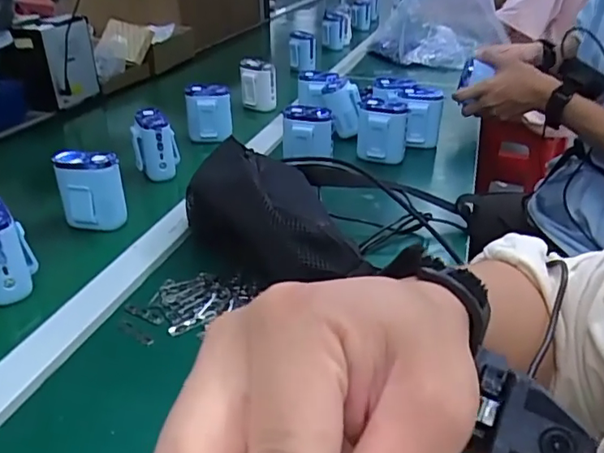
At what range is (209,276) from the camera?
1.732 ft

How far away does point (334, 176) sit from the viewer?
2.062 ft

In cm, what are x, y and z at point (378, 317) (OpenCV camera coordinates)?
(2.1, 2.5, 14.7)

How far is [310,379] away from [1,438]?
0.322 metres

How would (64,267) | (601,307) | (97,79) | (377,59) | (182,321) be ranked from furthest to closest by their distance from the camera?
(377,59), (97,79), (64,267), (182,321), (601,307)

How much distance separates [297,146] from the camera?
71.3 cm

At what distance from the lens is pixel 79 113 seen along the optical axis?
1031 millimetres

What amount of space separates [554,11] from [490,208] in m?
0.763

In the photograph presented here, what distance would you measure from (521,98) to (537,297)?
0.548m

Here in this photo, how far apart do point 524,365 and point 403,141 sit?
500mm

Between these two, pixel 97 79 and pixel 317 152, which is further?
pixel 97 79

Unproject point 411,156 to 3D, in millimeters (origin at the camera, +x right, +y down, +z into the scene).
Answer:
(161, -104, 800)

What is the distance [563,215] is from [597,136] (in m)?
0.161

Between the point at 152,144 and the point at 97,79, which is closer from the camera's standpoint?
the point at 152,144

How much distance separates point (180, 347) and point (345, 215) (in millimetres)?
253

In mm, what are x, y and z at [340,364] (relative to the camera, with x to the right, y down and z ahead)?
(9, 34, 132)

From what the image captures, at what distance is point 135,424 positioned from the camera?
0.376 m

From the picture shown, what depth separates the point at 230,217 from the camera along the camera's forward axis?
479 mm

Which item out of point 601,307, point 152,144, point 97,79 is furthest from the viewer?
point 97,79

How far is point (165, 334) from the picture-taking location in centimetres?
45.6

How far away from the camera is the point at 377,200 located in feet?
2.218

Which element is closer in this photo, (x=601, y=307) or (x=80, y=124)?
(x=601, y=307)

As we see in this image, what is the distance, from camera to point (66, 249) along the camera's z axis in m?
0.606
